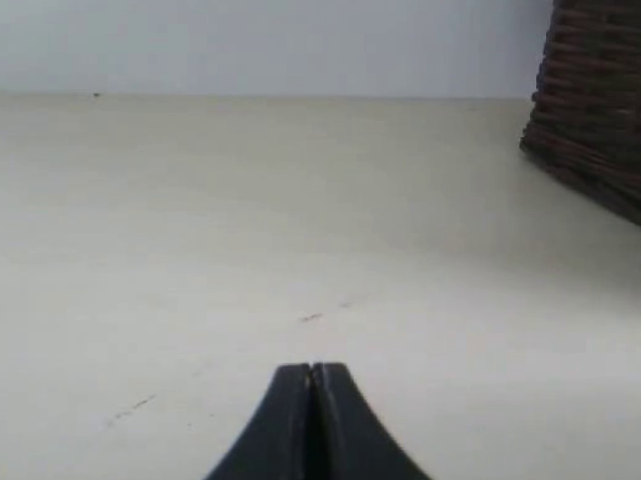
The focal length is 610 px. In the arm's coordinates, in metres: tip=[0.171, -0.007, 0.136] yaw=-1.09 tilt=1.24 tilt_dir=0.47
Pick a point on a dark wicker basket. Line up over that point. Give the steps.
Dark wicker basket: at (615, 129)
Spot straight below the gripper: below the picture
Error right in the picture ≈ 0.232 m
Error up in the picture ≈ 0.339 m
Picture right, in the arm's axes = (cos(yaw), sin(yaw)) = (cos(-1.09), sin(-1.09)) = (0.462, -0.887)
Picture up, in the arm's axes = (-sin(yaw), cos(yaw)) = (0.887, 0.462)
Move = error right · picture right + error up · picture up = 0.232 · (0.462, -0.887) + 0.339 · (0.887, 0.462) = (0.408, -0.049) m
New position = tip + move = (0.171, -0.007) + (0.408, -0.049) = (0.579, -0.056) m
Length of the move = √(0.408² + (-0.049)²) = 0.411 m
Lined up before moving (within 0.02 m)? 0.411 ≥ 0.02, so no
